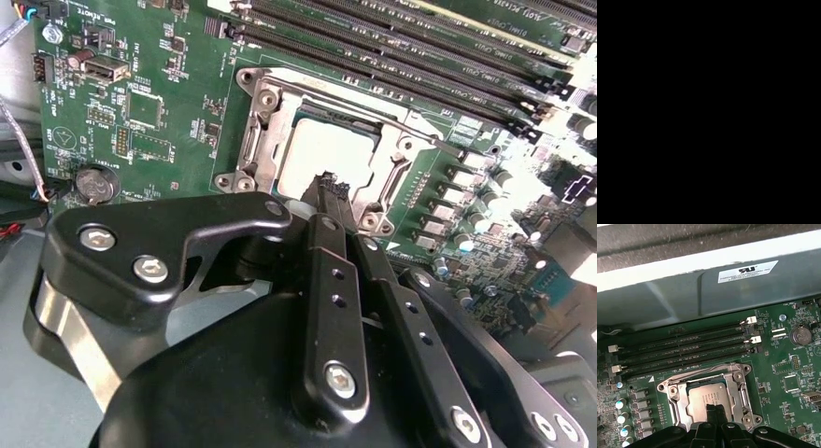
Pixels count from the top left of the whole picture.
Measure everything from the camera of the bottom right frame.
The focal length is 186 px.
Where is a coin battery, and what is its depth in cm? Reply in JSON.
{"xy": [800, 335], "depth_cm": 20.0}
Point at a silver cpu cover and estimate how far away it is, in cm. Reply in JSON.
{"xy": [677, 398], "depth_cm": 19.5}
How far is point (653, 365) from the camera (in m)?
0.199
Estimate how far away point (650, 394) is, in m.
0.198
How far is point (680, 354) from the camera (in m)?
0.199
